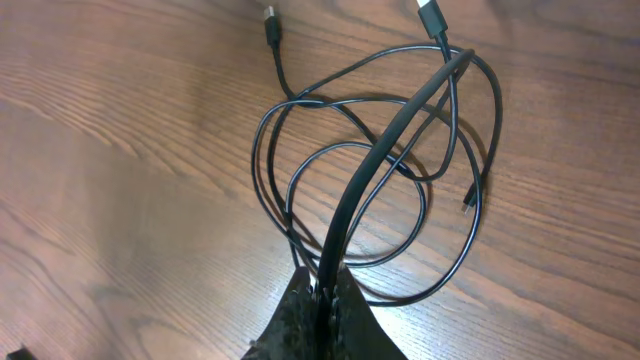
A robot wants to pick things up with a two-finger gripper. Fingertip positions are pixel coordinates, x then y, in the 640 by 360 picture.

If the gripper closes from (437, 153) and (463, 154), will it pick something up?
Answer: Yes

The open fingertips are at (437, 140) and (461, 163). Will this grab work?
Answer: Yes

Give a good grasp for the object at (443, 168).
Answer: [[437, 151], [462, 156]]

